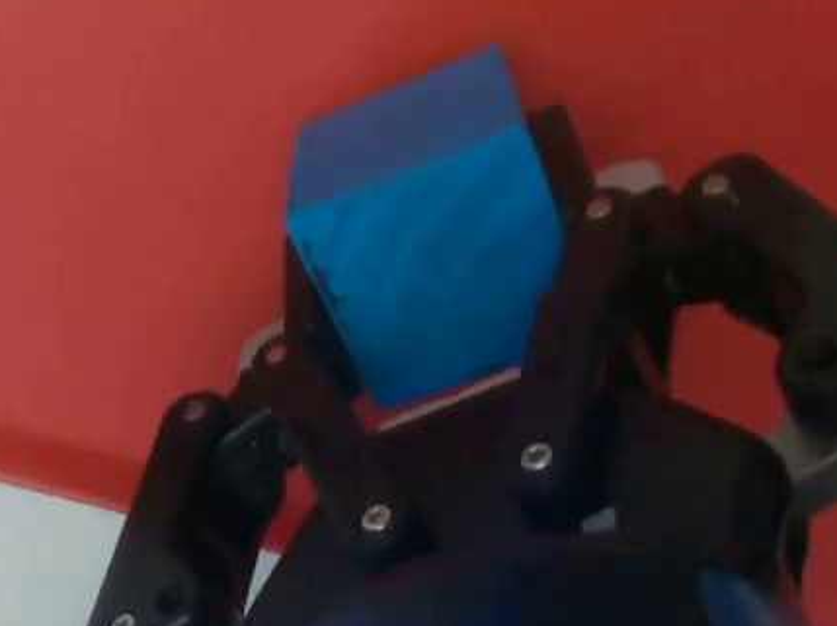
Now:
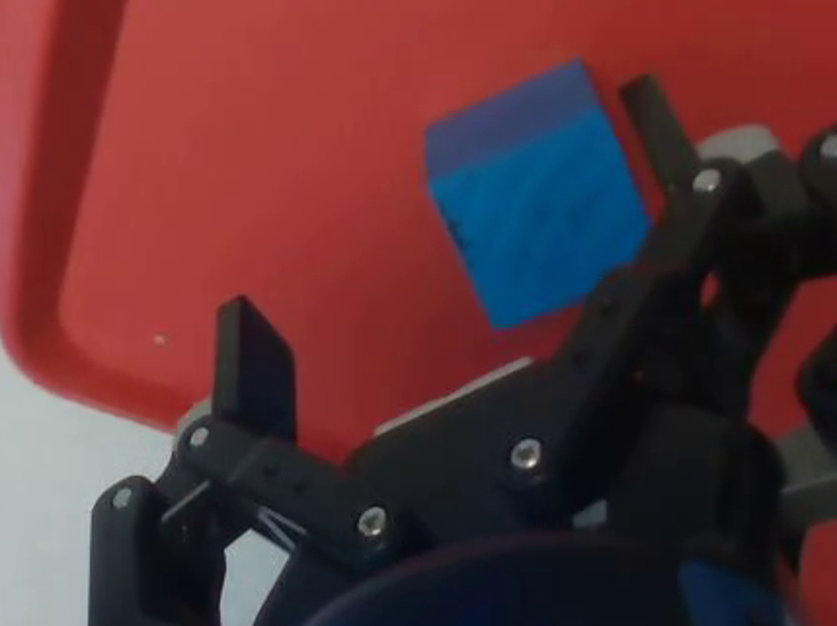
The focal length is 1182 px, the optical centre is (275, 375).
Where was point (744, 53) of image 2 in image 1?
out of view
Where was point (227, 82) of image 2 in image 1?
[39, 34]
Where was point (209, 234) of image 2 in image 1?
[28, 232]
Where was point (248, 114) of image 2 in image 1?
[70, 75]
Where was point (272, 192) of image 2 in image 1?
[106, 177]
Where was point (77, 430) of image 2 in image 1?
out of view
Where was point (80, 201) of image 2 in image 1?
out of view
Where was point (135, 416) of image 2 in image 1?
out of view
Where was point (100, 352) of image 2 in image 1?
out of view
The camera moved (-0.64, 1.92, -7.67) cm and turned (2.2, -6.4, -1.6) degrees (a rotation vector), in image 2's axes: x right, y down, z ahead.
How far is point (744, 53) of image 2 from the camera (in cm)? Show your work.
Match in image 1: out of view, so can't triangulate
Depth by eye ~ 32.0 cm
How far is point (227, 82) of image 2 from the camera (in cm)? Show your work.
Match in image 1: (39, 34)
Lens distortion: small
Corrected for the turn = (39, 34) rotated by (-2.2, 6.4, 1.6) degrees = (184, 83)
Shift in x = 184 - 227 = -43 px
Pixels from centre = 184 - 275 = -91 px
Depth = (focal length * move right - pixels from centre * move ahead) / shift = (1182 * (-0.64) - (-91) * (-7.67)) / (-43) = (-756.48 - 697.97) / (-43) = -1454.45 / (-43) = 33.8 cm
